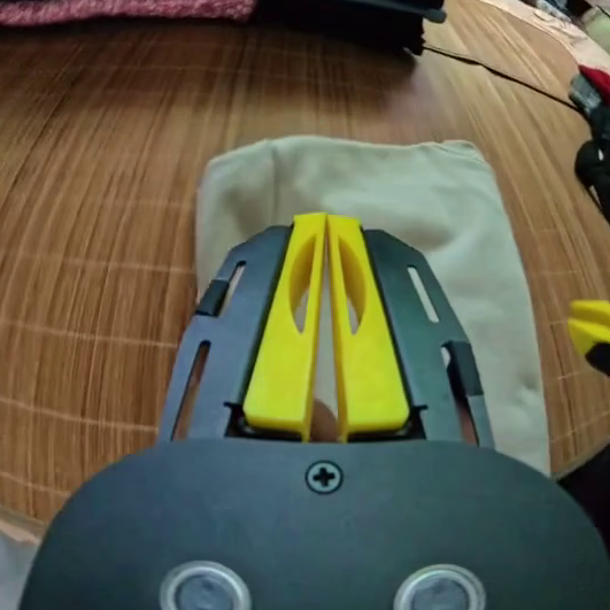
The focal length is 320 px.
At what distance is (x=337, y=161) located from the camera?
0.295 metres

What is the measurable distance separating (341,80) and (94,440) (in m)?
0.626

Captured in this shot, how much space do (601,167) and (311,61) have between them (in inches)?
28.95

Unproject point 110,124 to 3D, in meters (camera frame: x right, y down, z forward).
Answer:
(-0.286, -0.240, 0.367)

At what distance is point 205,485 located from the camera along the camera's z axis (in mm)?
54

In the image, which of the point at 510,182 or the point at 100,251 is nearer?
the point at 100,251

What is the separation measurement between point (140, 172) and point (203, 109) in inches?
5.52

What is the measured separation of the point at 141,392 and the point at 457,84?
31.10 inches

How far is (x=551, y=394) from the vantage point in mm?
370

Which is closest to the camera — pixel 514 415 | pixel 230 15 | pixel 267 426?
pixel 267 426

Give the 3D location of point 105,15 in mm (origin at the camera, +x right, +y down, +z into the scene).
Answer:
(-413, -527, 387)

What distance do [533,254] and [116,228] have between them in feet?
1.943

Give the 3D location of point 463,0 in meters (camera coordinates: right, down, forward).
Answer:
(0.639, -1.169, 0.795)

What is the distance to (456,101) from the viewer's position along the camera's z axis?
521 mm

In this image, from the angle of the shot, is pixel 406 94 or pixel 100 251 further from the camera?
pixel 406 94

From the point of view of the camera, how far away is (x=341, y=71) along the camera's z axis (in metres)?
0.481

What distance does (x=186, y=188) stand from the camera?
36.1cm

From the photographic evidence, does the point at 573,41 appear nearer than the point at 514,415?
No

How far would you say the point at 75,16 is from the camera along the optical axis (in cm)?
36.8

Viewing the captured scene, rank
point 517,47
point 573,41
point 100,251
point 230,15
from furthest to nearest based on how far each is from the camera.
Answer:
point 573,41 → point 517,47 → point 230,15 → point 100,251

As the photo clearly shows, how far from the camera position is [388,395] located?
73 millimetres

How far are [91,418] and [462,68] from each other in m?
0.944

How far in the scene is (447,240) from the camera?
1.013 ft
